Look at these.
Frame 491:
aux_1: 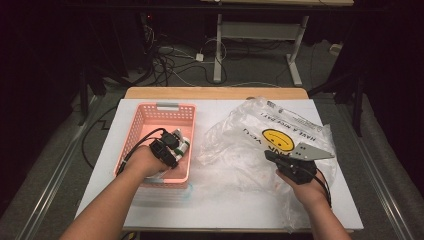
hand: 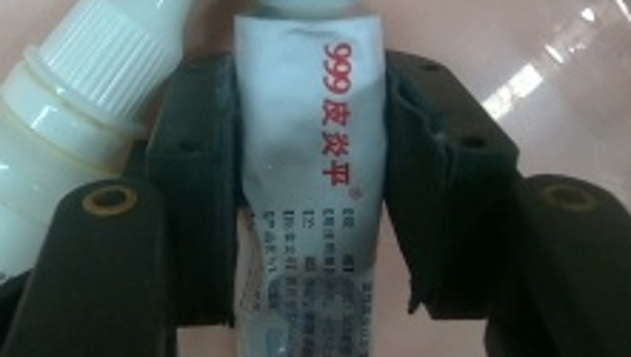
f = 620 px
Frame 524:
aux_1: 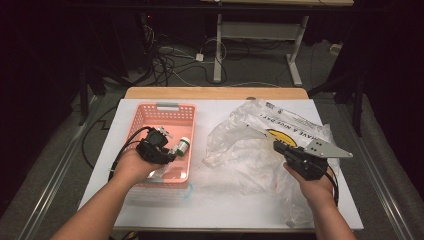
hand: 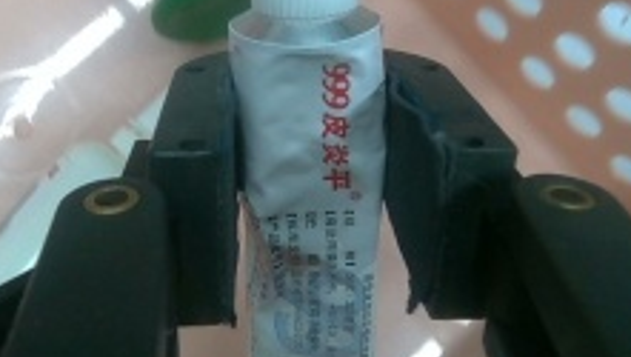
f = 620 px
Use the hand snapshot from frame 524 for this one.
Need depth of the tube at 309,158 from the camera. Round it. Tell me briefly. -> Looks like 0.10 m.
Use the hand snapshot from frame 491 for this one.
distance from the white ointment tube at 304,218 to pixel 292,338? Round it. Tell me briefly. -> 0.02 m
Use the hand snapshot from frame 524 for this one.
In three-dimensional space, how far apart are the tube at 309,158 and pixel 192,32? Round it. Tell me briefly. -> ~0.06 m
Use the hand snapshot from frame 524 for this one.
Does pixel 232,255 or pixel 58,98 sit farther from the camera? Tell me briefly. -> It would be pixel 58,98.
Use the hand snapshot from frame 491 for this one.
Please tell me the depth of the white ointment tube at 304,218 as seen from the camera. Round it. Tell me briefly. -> It's about 0.09 m away.
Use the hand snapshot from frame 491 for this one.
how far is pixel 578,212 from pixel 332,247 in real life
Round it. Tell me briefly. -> approx 0.03 m
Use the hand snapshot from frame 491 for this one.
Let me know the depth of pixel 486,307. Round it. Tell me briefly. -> It's about 0.09 m away.
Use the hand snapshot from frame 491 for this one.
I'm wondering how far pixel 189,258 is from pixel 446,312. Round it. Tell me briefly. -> My estimate is 0.04 m.
